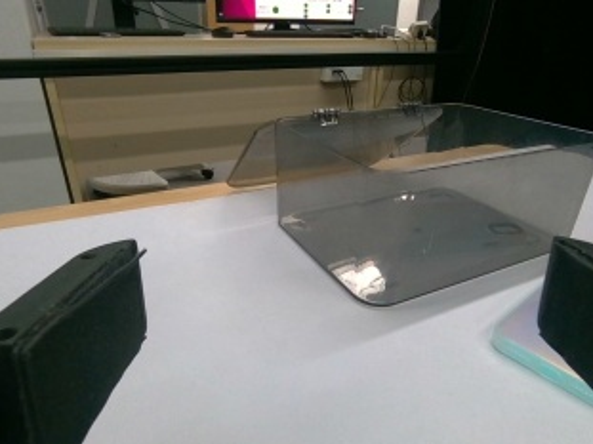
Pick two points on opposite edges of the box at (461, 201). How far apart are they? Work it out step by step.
True span ≈ 25.5 cm
Endpoints: (278, 213), (584, 193)
Span in pixels = √((584 − 278)² + (213 − 193)²) = 307 px
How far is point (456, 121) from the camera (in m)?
0.455
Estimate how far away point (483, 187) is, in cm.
27.5
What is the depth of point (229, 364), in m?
0.235
